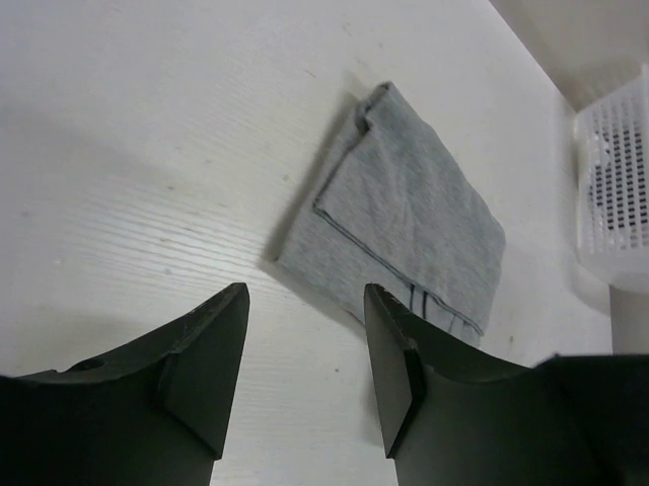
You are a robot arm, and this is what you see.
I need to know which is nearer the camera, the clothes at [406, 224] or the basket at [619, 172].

Going with the clothes.

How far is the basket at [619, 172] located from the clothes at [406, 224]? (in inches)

Just about 18.7 inches.

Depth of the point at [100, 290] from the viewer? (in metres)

Close to 0.189 metres.

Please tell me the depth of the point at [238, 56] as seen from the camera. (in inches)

Its depth is about 9.9 inches.

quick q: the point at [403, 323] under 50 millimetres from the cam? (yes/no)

No

